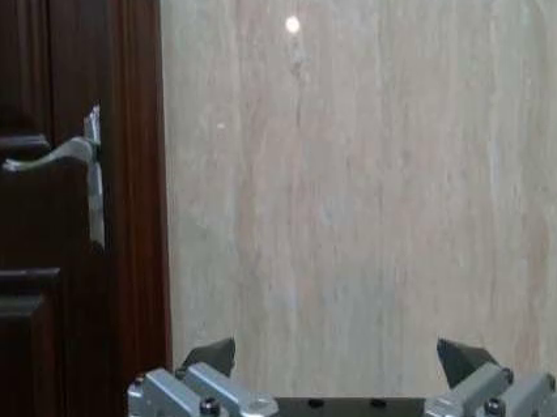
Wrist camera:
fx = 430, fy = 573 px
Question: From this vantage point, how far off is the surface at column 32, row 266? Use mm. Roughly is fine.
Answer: Its depth is about 624 mm.

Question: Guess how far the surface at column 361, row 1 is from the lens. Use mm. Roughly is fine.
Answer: Looks like 473 mm.

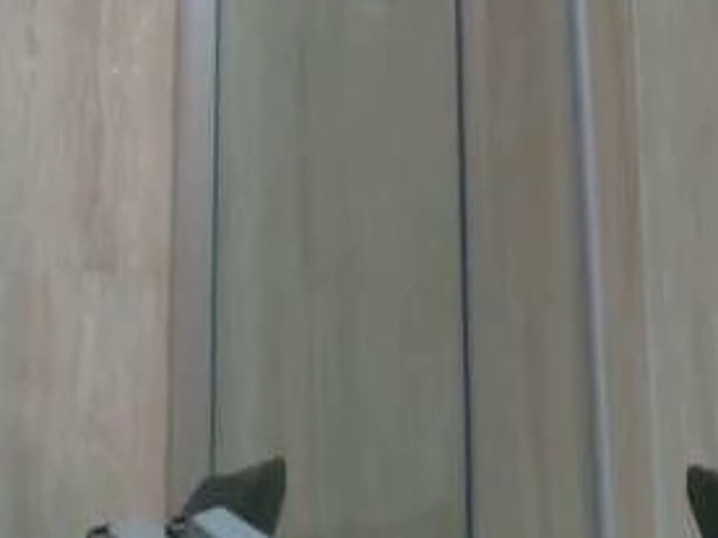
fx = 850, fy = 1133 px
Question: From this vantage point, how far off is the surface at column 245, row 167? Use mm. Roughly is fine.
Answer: Its depth is about 919 mm.

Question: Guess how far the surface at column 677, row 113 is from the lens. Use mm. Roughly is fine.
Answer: Looks like 1401 mm.

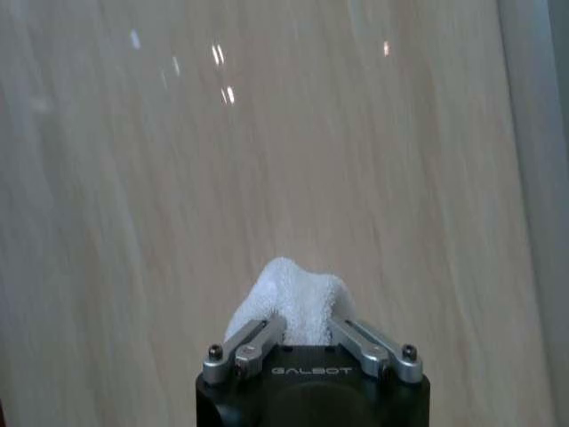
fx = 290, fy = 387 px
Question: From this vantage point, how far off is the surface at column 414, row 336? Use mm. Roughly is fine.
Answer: Its depth is about 281 mm.

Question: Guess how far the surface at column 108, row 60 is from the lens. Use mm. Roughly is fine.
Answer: Looks like 263 mm.

